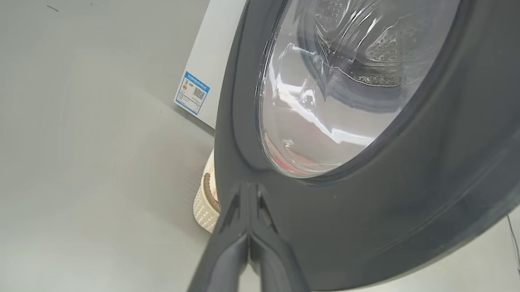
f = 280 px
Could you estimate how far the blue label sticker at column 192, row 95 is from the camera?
approx. 61.1 cm
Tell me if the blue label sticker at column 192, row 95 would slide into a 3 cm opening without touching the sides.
no
